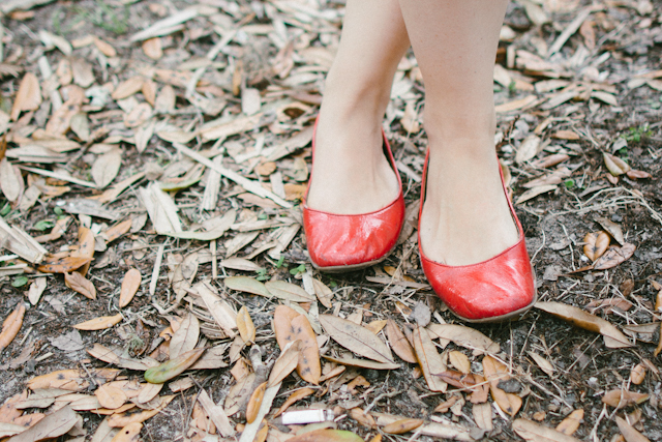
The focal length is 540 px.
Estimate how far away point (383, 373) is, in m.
0.406
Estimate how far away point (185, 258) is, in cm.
49.2
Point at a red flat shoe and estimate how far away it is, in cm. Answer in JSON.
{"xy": [484, 280], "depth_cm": 41.2}
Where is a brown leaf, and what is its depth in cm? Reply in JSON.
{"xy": [587, 322], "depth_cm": 40.2}
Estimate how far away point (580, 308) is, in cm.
42.2
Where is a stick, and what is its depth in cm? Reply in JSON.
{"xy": [233, 176], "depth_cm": 56.3}
